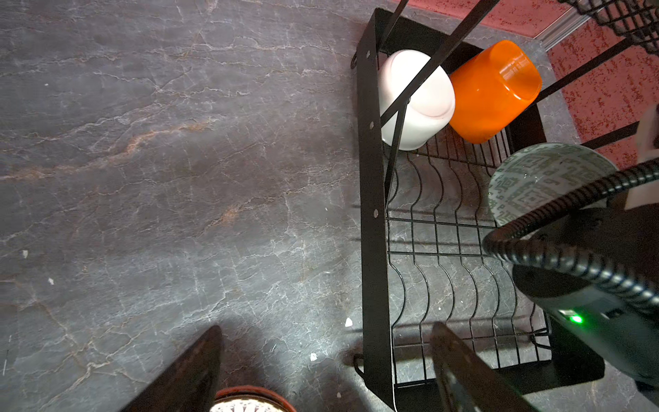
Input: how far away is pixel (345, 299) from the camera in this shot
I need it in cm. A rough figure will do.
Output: Looks like 26 cm.
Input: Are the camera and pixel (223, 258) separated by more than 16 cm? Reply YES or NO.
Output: YES
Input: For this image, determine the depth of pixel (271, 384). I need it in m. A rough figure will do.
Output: About 0.22 m.
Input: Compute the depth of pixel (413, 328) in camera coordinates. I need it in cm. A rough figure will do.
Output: Roughly 28 cm.
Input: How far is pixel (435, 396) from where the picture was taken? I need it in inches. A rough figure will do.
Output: About 8 in.
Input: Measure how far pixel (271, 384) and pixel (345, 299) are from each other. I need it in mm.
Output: approx 103 mm
